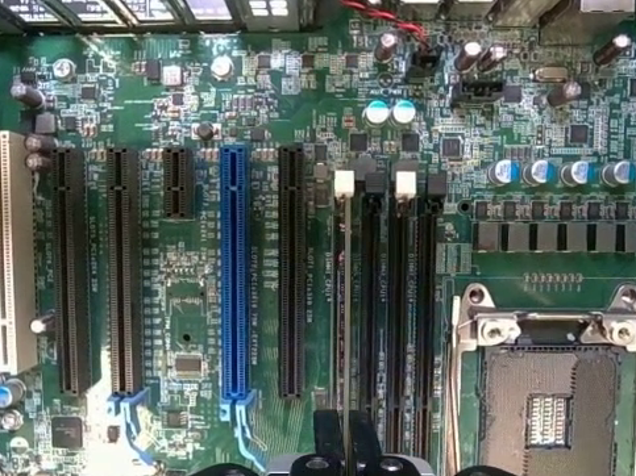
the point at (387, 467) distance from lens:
10.7 centimeters.
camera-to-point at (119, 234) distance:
18.4 centimeters.
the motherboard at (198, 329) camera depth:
19.2 centimeters.
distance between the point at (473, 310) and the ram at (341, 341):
4.9 centimeters.
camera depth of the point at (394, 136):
19.1 centimeters.
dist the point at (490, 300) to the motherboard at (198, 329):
10.9 centimeters.
